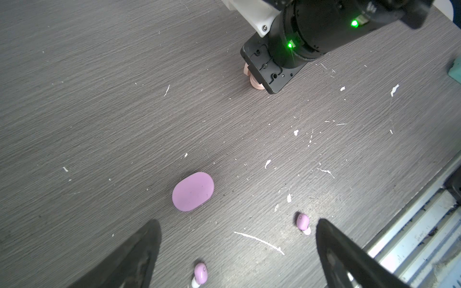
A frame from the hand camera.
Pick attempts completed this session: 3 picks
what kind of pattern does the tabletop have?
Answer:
It has a streaky wood-grain pattern with scattered pale scuffs.
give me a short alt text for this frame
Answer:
Robot wrist view of a scuffed tabletop
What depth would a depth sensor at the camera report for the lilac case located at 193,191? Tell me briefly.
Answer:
225 mm or so.
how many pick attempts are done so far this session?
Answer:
3 picks are done so far.
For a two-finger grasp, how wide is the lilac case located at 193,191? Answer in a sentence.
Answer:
That'd be about 41 mm.
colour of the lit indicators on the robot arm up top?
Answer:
bright green
